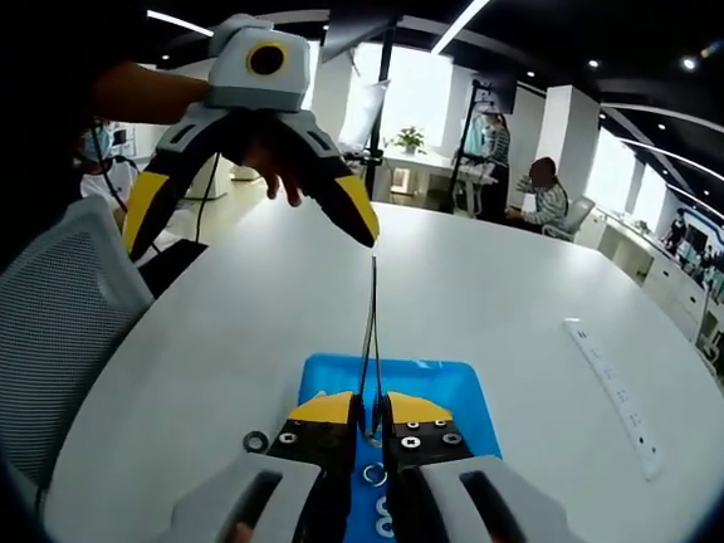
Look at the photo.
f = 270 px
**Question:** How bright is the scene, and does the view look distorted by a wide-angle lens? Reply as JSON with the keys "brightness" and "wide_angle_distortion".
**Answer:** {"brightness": "bright", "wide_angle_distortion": true}

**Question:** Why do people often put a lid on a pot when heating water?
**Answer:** A lid traps heat and steam, so the water boils faster and uses less energy.

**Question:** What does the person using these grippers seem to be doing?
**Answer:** They seem to be handling small metal rings at a table, with a thin metal tool held in one gripper.

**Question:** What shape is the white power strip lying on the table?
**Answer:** It is a long, narrow rectangle.

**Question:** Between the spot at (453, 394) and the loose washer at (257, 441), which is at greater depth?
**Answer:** the spot at (453, 394)

